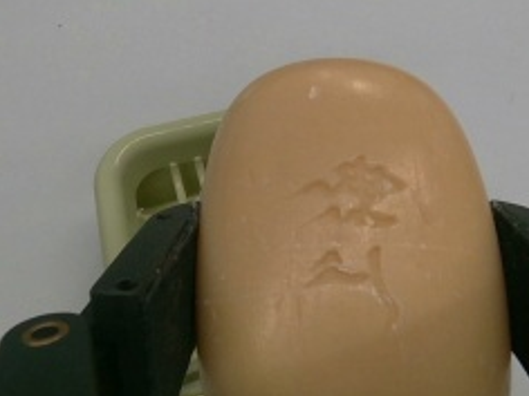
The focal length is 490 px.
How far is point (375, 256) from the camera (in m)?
0.08
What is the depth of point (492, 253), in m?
0.09
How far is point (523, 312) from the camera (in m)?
0.08
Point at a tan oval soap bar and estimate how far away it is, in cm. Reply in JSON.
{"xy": [355, 314], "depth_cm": 7.3}
